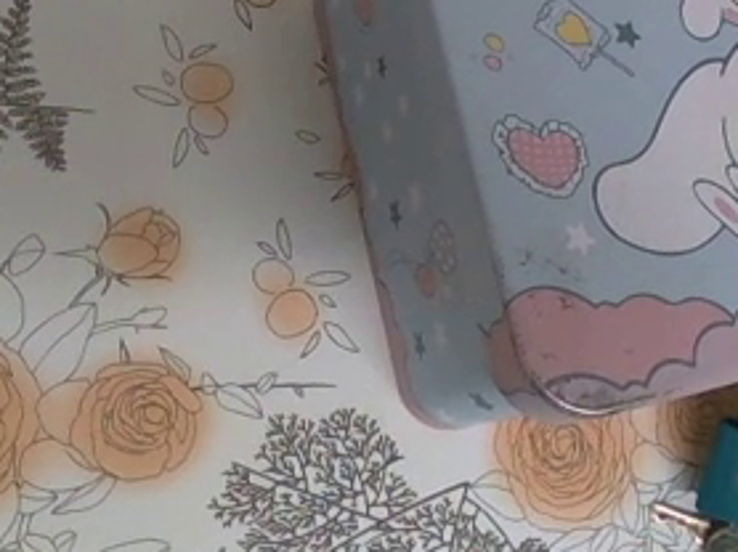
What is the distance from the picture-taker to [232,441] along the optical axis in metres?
0.242

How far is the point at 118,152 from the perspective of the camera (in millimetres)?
248

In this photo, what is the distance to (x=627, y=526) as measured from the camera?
0.266 m

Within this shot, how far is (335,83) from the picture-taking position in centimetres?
26.2

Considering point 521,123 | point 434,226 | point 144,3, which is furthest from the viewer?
point 144,3

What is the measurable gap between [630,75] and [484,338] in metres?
0.061

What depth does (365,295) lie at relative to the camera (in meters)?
0.259

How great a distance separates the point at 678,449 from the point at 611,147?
0.109 meters

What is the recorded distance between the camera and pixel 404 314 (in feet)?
0.797

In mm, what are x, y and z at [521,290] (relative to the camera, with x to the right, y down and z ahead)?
(28, 2, 191)

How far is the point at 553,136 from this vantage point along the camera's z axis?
0.648 feet

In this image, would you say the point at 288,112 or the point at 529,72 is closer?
the point at 529,72

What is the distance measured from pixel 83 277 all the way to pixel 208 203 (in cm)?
3.4

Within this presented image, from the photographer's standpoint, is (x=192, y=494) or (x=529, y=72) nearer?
(x=529, y=72)

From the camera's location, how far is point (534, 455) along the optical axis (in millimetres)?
263

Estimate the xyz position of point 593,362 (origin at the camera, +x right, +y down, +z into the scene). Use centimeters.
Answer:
(4.1, 1.6, 19.0)

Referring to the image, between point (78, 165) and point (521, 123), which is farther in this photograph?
point (78, 165)

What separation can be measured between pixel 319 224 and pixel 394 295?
0.028 metres

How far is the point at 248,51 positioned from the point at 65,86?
4.6cm

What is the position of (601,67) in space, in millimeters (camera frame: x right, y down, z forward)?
(47, -42, 203)

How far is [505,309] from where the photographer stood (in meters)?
0.191

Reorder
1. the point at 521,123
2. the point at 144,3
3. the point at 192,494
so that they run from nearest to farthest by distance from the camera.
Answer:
the point at 521,123, the point at 192,494, the point at 144,3

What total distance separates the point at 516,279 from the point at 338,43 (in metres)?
0.091
